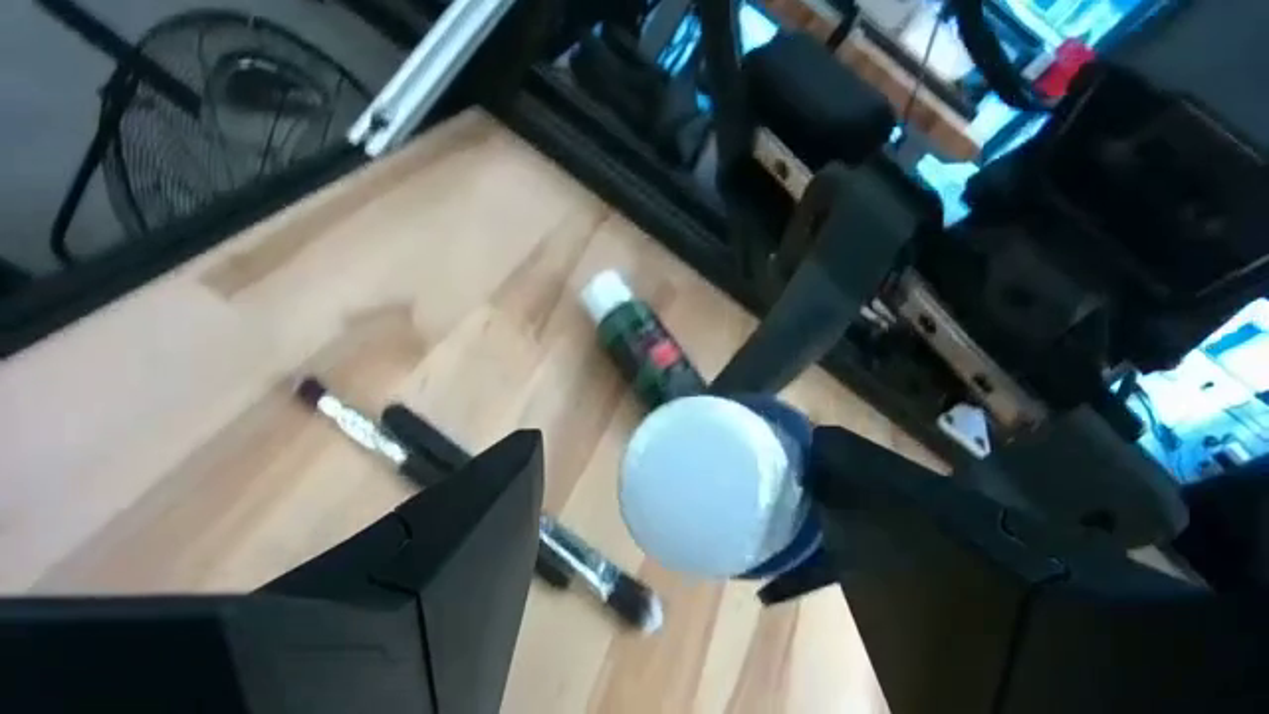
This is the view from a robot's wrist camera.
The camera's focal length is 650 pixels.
Vertical direction in the photo, the green bottle to the white cap at pixel (706, 488): down.
Relative to the white cap at pixel (706, 488), the green bottle in camera depth is farther.
